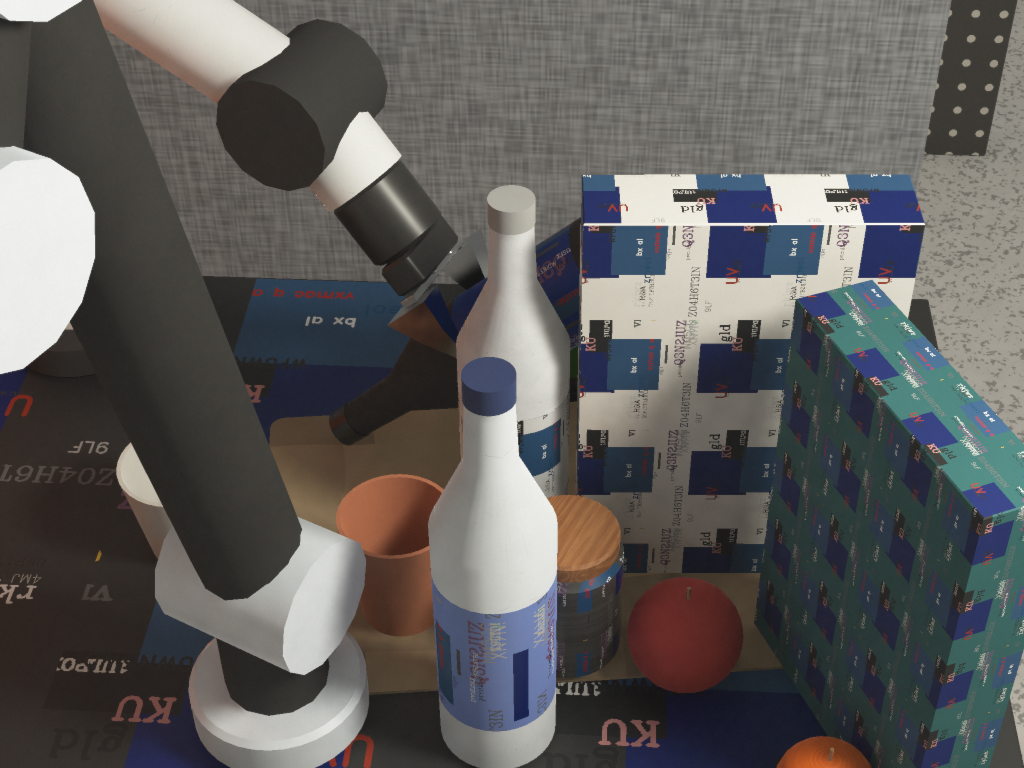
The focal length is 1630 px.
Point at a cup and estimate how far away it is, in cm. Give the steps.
Position in the image: (393, 530)
Edge pixels: (380, 631), (391, 475)
Span in pixels = sqrt((391 - 380)**2 + (631 - 475)**2) = 156 px
Real span ~ 10.8 cm
Depth = focal length * real span / span in pixels = 1630 * 10.8 / 156 = 112.8 cm
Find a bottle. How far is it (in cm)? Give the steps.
Position in the image: (494, 585)
Edge pixels: (430, 562), (556, 562)
Span in pixels = 556 - 430 = 126 px
Real span ~ 7.4 cm
Depth = focal length * real span / span in pixels = 1630 * 7.4 / 126 = 95.7 cm
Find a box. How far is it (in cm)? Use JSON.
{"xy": [711, 341], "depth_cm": 103.6}
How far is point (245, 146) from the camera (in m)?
1.129
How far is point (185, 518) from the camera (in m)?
0.898
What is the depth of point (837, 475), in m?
0.958
